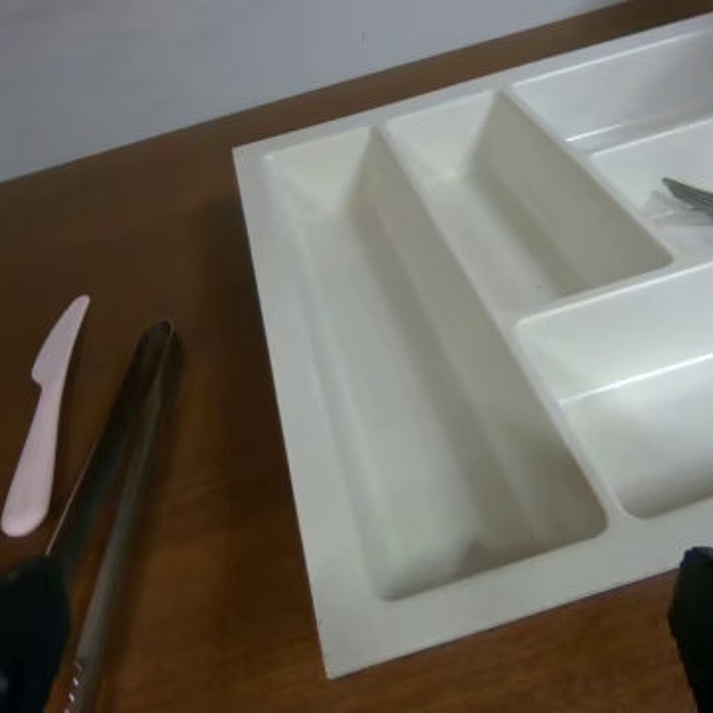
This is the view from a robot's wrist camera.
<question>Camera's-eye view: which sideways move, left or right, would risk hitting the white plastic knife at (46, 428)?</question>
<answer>Left.</answer>
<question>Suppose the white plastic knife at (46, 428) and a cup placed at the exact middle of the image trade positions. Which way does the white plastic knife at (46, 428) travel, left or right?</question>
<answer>Right.</answer>
